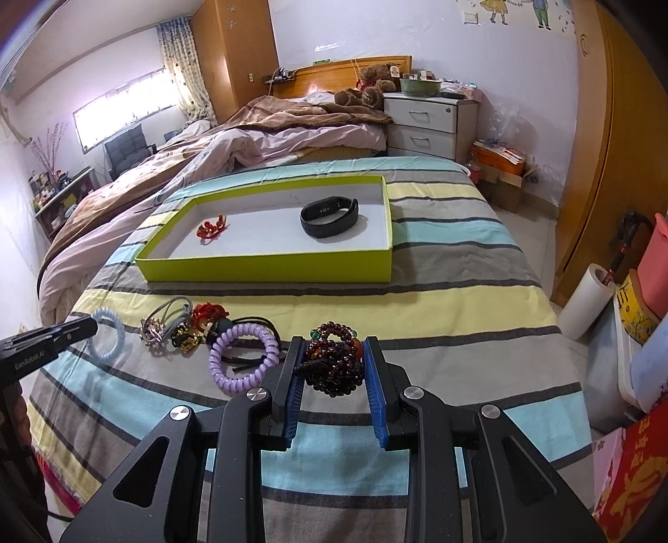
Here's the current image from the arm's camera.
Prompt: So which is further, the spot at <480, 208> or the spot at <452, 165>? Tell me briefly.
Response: the spot at <452, 165>

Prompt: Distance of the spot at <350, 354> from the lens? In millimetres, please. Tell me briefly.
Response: Depth: 111 mm.

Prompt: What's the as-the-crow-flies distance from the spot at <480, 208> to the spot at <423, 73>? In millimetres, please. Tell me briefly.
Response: About 1532 mm apart.

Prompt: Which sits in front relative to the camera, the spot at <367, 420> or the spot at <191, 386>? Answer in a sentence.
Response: It's the spot at <367, 420>.

